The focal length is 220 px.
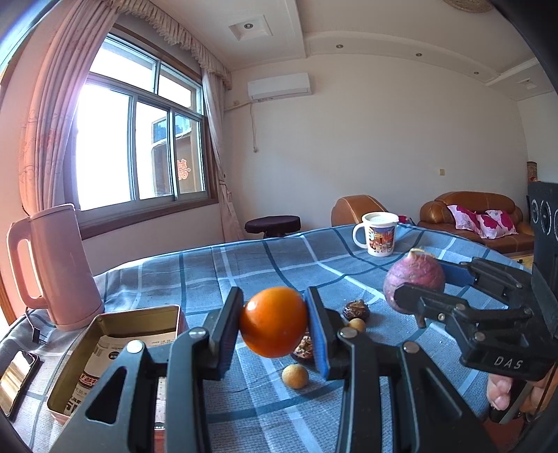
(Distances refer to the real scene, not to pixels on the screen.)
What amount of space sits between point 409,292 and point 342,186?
100.62 inches

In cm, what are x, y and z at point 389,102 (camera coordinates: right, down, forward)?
(151.7, -176.4, 204.2)

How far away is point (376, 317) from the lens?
266 mm

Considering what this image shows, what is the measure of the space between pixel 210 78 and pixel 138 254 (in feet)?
6.786

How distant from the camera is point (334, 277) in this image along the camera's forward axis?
416 millimetres

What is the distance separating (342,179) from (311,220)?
0.644m

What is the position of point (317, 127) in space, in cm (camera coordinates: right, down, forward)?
(55.0, -136.8, 233.3)

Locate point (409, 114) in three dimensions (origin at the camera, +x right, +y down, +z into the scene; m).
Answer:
(1.793, -1.635, 2.019)

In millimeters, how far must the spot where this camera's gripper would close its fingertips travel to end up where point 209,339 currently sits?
61

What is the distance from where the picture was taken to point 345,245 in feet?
1.814

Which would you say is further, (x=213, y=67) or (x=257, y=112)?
(x=257, y=112)

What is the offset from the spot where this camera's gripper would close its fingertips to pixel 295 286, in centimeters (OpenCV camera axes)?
(4.4, 5.8, 27.6)

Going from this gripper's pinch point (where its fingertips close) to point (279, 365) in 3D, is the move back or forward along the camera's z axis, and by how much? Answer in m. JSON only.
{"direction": "forward", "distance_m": 0.079}

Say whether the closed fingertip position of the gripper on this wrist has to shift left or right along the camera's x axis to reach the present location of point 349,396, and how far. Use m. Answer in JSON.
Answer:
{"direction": "right", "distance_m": 0.023}

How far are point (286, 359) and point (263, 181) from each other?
256.6 centimetres

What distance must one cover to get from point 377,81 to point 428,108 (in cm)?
80.1

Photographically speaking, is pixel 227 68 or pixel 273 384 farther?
pixel 227 68

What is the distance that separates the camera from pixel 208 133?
7.328 ft

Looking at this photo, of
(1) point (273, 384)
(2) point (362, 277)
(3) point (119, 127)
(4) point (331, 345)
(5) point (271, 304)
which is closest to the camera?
(4) point (331, 345)

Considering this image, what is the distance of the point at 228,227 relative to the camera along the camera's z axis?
254.1 cm

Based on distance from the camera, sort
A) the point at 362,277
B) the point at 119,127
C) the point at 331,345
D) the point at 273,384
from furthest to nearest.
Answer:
the point at 119,127 > the point at 362,277 > the point at 273,384 > the point at 331,345

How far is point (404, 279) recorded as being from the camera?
0.126 m

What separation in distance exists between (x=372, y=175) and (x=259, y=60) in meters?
2.161

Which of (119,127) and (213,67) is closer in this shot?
(119,127)

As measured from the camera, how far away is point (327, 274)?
43.2cm

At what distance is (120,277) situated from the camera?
1.314 feet

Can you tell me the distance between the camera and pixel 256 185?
2.657 metres
